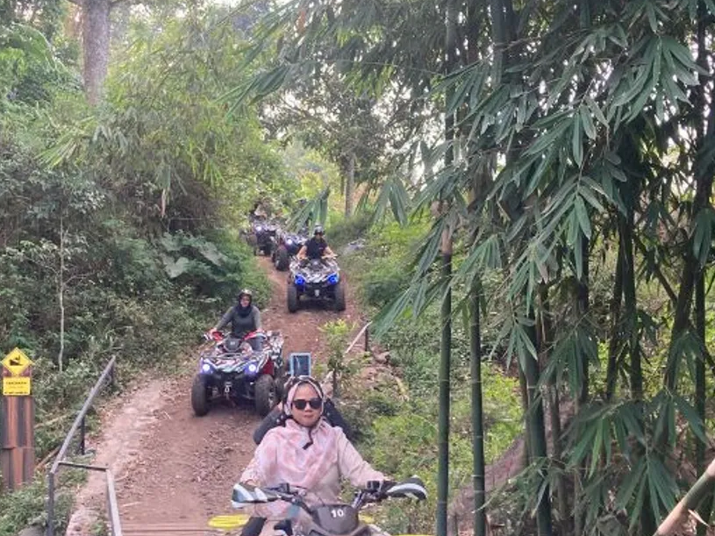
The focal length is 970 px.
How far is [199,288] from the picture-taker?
599 inches

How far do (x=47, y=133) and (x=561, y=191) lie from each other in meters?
11.8

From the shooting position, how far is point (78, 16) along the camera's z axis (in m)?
23.9

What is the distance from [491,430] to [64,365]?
6.36 meters

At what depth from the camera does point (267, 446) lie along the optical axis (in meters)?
4.39

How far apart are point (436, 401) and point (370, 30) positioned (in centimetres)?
578

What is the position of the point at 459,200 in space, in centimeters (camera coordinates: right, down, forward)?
(43, -29, 424)

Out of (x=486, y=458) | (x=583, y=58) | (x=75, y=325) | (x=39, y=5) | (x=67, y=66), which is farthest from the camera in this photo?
(x=67, y=66)

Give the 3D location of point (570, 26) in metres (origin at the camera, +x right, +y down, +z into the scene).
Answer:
(0.89, -1.02, 4.25)

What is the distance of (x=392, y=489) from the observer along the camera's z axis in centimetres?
393

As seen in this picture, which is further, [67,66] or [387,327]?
[67,66]

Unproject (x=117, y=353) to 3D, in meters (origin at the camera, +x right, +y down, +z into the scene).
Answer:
(-3.17, 1.12, 12.56)

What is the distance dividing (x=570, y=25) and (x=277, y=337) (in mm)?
7491

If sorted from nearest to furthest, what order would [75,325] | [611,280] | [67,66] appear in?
[611,280] → [75,325] → [67,66]

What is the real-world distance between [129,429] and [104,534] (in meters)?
3.25

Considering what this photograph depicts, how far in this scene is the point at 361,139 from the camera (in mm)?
5335

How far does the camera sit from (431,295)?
167 inches

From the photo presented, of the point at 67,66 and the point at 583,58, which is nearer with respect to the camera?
the point at 583,58

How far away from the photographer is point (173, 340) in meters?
13.4

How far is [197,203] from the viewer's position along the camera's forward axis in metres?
16.1

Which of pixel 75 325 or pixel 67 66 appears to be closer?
pixel 75 325

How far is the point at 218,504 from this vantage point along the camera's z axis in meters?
8.79

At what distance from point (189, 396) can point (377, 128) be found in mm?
6979
